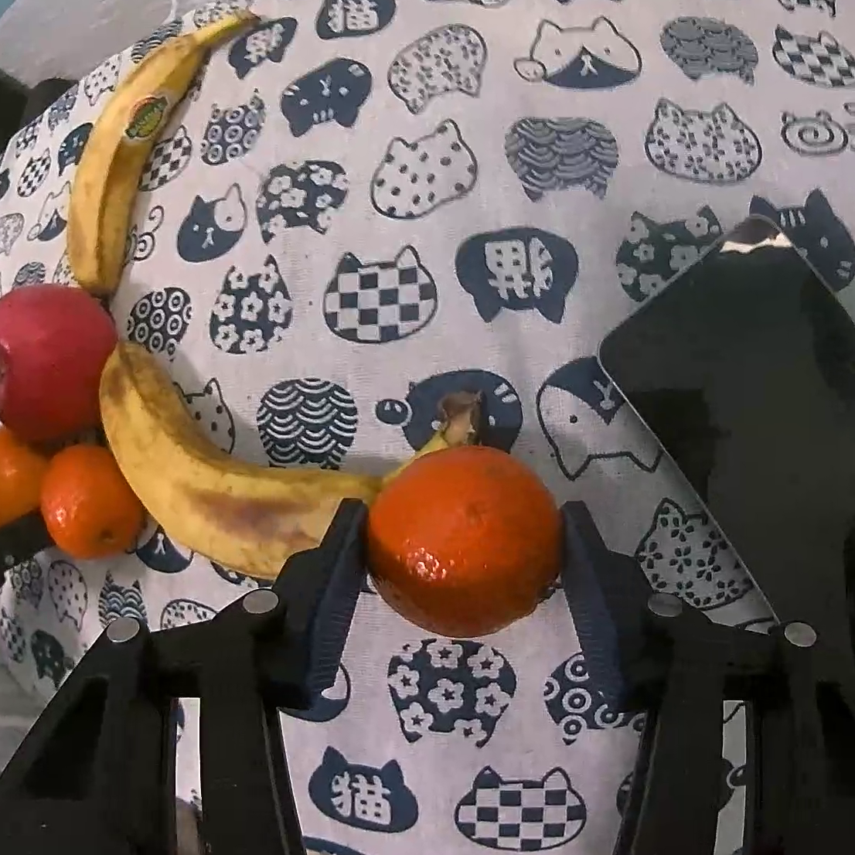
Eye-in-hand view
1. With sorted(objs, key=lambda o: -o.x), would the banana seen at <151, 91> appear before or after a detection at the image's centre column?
after
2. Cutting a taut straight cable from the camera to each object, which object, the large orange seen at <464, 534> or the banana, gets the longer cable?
the banana
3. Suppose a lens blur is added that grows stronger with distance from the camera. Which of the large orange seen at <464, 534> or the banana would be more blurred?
the banana
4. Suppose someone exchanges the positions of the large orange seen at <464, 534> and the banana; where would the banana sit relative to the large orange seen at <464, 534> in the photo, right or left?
right
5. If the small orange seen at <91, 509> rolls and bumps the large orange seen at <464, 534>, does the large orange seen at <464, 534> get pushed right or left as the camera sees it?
right
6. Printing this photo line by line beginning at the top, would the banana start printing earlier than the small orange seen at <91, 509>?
yes
